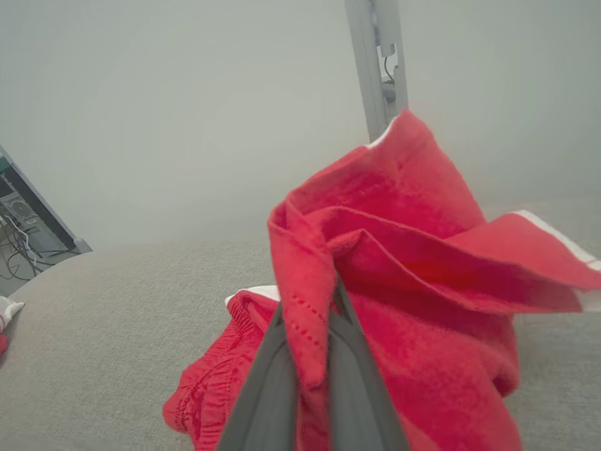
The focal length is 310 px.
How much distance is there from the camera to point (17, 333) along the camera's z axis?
13.90 inches

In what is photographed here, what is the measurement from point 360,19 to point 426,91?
14.9 centimetres

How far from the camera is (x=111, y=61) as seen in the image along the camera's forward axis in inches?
24.38

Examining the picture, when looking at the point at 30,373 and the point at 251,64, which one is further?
the point at 251,64

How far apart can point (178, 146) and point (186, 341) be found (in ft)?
1.77

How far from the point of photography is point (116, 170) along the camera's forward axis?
77.3cm

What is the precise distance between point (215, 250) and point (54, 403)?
210 mm

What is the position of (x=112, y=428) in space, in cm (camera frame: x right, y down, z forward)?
(-13.0, 14.0, 20.1)

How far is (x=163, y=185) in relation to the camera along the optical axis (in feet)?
2.50

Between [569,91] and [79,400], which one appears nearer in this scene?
[79,400]

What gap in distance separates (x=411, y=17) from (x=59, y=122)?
77.3cm

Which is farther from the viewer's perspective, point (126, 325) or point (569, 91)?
point (569, 91)

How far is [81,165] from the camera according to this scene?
79.2 cm

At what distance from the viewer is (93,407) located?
0.727 feet

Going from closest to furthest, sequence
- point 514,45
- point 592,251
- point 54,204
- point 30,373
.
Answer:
1. point 592,251
2. point 30,373
3. point 514,45
4. point 54,204

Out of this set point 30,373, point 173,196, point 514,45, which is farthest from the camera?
point 173,196

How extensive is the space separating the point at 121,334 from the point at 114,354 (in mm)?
23

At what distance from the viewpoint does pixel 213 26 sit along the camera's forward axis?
540mm

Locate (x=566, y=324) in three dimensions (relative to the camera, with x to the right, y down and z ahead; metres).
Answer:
(0.160, 0.059, 0.172)

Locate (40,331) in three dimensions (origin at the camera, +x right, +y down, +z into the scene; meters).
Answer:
(-0.294, 0.119, 0.339)

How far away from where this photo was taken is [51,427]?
0.22m

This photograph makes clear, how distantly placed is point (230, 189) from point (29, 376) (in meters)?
0.50

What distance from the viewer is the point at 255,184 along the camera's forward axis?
0.69m
